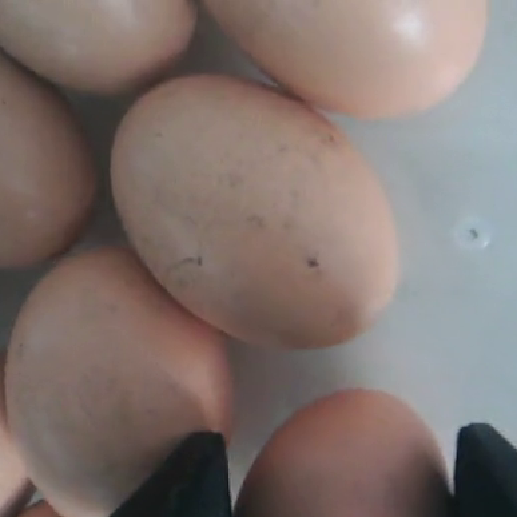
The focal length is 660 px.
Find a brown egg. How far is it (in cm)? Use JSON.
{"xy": [251, 207], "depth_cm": 10.4}
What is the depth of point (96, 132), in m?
0.150
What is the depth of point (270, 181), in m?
0.104
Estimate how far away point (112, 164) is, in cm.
11.7
